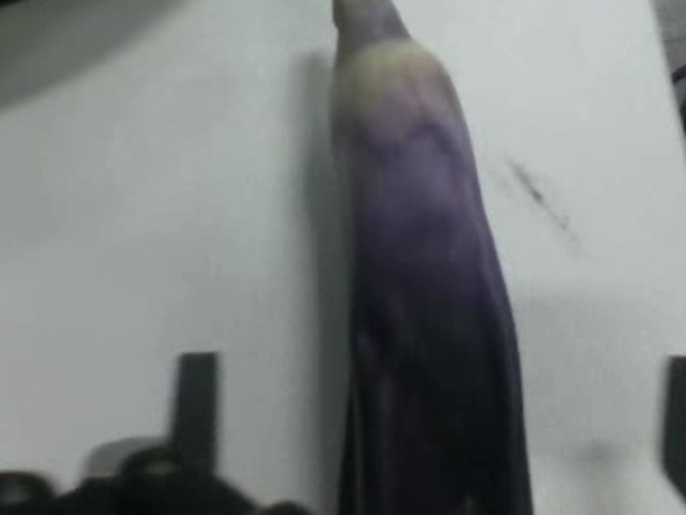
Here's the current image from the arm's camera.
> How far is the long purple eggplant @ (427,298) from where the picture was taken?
19.0cm.
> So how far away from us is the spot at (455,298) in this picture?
19.0cm.
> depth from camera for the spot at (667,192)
23.8cm.
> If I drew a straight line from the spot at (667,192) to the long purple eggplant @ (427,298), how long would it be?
7.3cm.
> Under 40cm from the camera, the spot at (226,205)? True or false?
True.
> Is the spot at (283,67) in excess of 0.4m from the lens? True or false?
False.
